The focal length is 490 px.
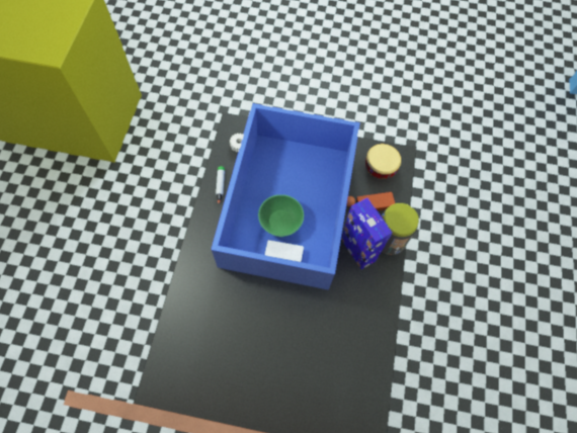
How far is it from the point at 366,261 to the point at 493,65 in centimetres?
181.9

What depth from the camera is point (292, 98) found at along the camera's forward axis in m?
2.326

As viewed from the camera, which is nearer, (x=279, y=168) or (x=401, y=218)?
(x=401, y=218)

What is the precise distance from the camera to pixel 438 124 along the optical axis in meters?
2.288

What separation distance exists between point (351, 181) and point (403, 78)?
4.508 feet

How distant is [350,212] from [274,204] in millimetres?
225

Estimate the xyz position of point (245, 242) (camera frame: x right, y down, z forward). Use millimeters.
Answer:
(-101, 61, 1145)

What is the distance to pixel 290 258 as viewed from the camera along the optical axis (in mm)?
1110

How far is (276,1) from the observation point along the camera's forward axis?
2.579 metres

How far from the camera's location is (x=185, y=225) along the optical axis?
6.712 ft

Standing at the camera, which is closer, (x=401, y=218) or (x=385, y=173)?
(x=401, y=218)

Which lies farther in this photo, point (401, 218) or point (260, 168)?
point (260, 168)

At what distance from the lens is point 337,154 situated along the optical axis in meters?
1.250

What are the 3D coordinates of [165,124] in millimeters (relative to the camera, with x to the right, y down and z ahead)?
(-568, -423, 2245)

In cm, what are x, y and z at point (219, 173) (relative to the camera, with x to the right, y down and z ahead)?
(-17.1, -10.6, 120.2)

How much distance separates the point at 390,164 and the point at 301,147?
0.754ft

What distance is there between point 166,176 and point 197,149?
19.0cm

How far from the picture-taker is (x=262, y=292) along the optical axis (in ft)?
3.609

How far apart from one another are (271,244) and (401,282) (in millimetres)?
310

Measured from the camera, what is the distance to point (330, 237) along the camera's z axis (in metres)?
1.156

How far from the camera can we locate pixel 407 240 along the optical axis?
1063 mm
